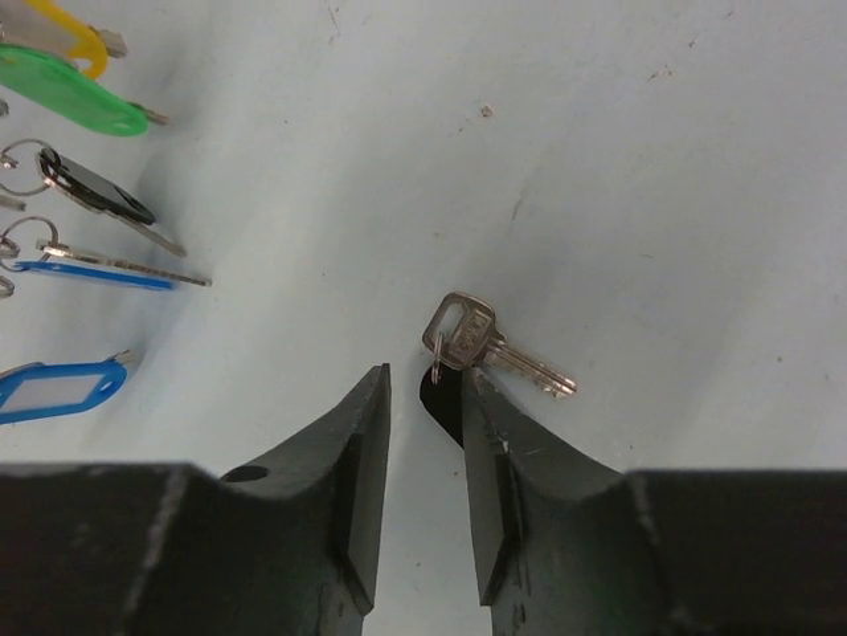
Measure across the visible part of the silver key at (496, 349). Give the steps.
Actual size ≈ 5.3 cm
Endpoints: (433, 318), (574, 388)
Apparent size = √((574 − 433)² + (388 − 318)²) = 157 px
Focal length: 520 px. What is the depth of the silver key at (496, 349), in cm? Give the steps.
Depth = focal length × actual size ÷ apparent size = 520 × 5.3 ÷ 157 = 17.6 cm
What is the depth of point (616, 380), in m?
0.172
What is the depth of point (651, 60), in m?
0.180
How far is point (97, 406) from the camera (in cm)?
19.7
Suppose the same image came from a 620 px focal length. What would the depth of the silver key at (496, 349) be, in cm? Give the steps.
Depth = focal length × actual size ÷ apparent size = 620 × 5.3 ÷ 157 = 20.9 cm
